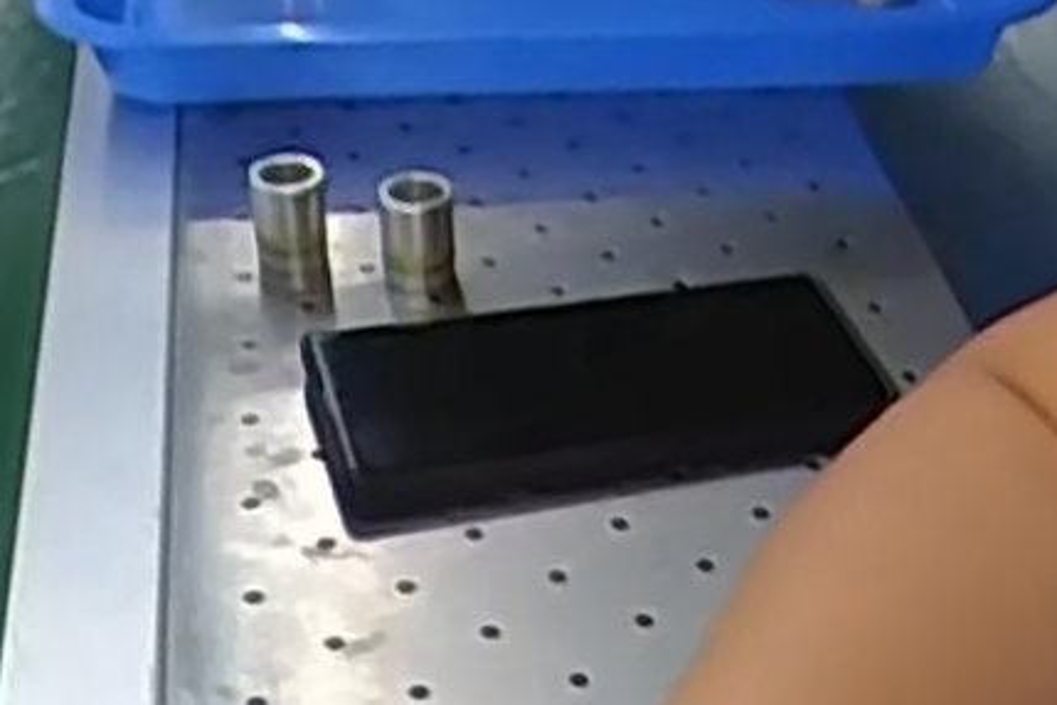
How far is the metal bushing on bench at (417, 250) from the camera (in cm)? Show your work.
Edges: (413, 170), (421, 312)
Real span across the line of sight: about 4.5 cm
Span in the image = sqrt((421 - 413)^2 + (312 - 170)^2) = 142 px
Focal length: about 1830 px
Distance = focal length * real span / span in the image = 1830 * 4.5 / 142 = 58.0 cm
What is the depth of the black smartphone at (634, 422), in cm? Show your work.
Edges: (314, 438), (881, 368)
Real span across the line of sight: about 16.7 cm
Span in the image = sqrt((881 - 314)^2 + (438 - 368)^2) = 571 px
Distance = focal length * real span / span in the image = 1830 * 16.7 / 571 = 53.5 cm
